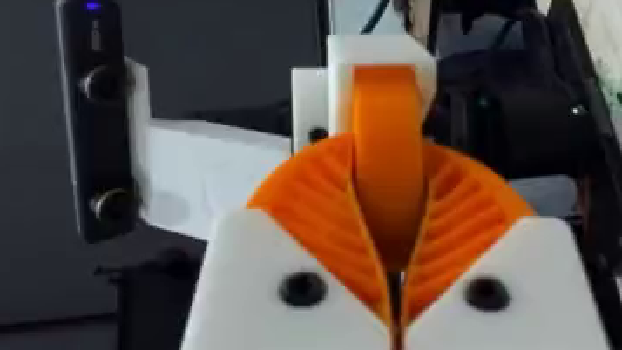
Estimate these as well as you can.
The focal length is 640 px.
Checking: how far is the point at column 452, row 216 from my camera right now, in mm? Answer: 164
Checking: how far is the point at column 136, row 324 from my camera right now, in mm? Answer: 1980
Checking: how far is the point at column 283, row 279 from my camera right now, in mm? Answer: 146
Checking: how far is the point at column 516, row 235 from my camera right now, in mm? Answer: 154
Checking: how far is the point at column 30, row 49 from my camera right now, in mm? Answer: 2607
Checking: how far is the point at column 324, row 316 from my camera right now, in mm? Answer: 137
